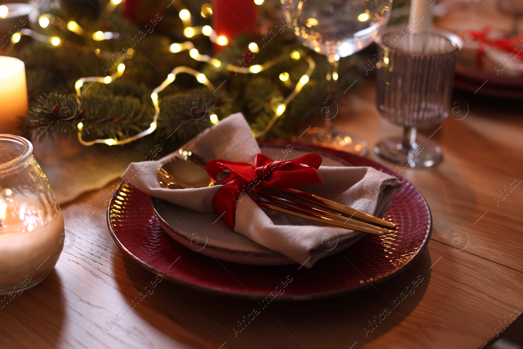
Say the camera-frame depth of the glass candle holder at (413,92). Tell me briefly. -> It's roughly 74.1 cm from the lens.
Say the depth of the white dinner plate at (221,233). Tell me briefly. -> It's roughly 58.0 cm from the lens.
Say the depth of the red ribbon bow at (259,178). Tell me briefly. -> It's roughly 59.9 cm from the lens.
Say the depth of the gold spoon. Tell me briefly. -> It's roughly 64.1 cm from the lens.
